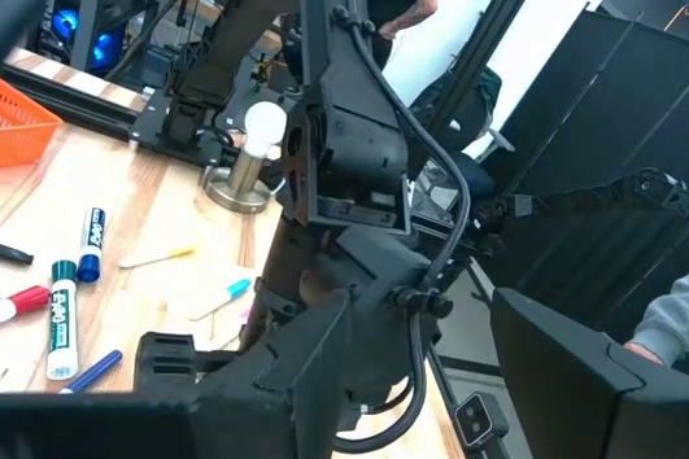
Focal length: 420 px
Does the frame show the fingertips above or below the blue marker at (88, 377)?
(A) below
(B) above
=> (B)
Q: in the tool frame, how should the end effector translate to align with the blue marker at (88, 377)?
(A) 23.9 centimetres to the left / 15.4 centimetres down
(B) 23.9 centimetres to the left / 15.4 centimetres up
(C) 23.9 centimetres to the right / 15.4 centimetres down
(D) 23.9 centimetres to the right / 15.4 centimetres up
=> (A)
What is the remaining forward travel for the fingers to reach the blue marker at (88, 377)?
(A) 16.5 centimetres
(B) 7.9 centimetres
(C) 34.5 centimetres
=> (A)
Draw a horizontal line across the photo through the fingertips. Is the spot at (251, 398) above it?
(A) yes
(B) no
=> (B)
